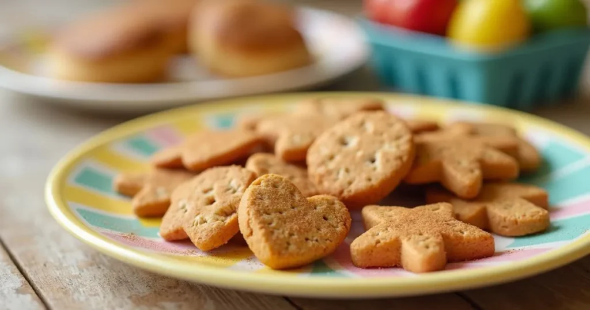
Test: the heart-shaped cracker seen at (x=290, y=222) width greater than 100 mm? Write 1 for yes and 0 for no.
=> 0
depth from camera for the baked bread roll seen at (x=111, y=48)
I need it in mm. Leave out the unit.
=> 682
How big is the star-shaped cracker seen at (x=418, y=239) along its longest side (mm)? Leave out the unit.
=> 52
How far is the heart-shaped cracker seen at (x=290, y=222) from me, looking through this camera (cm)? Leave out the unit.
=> 39.9
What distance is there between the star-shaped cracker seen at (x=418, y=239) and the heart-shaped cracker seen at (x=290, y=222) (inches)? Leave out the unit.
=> 1.9
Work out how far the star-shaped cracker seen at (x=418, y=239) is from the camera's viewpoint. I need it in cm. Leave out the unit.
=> 39.6
